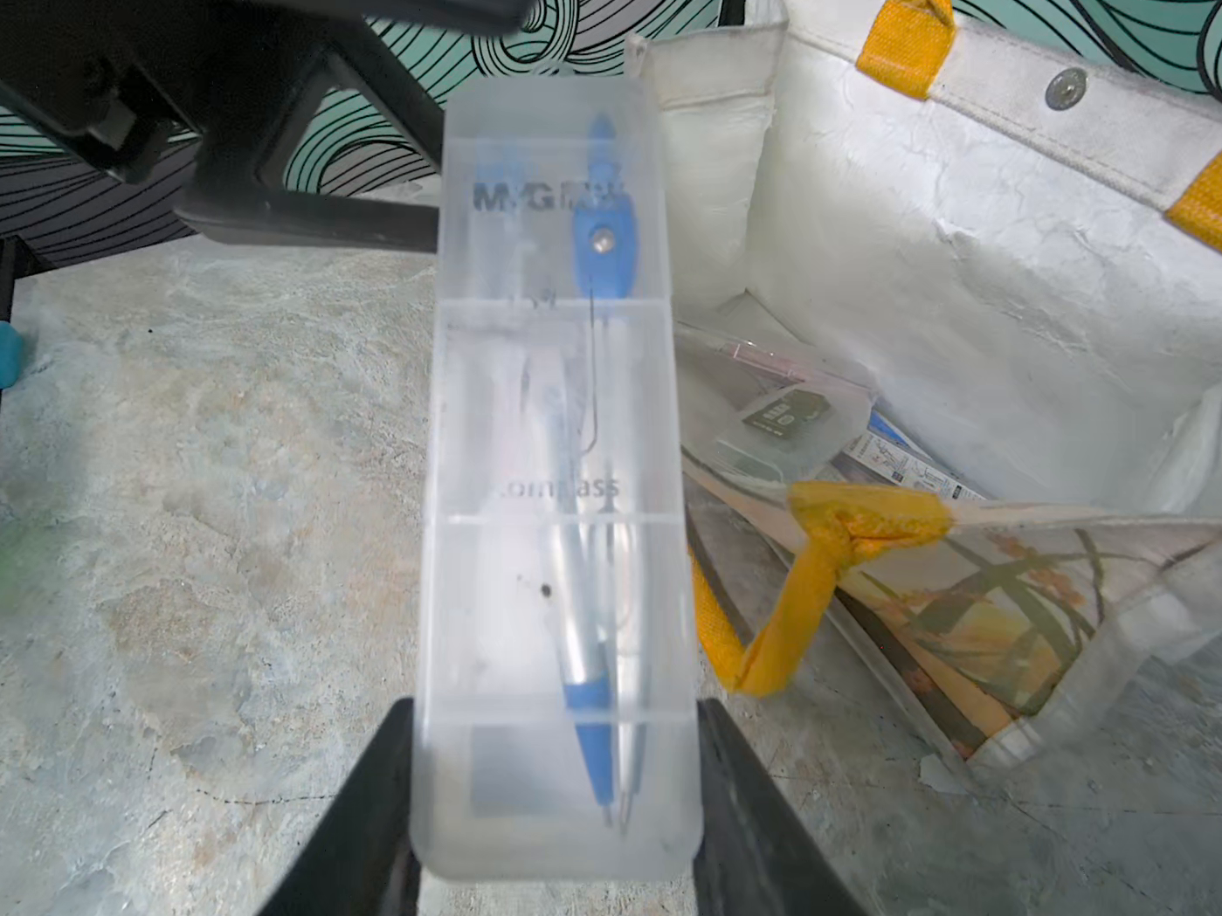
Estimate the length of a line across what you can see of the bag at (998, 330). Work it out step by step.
Real span ≈ 29.3 cm
Endpoints: (998, 30), (998, 767)
Span in the image = 767 - 30 = 737 px
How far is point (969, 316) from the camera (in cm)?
26.9
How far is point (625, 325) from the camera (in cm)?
10.3
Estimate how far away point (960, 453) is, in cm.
32.1
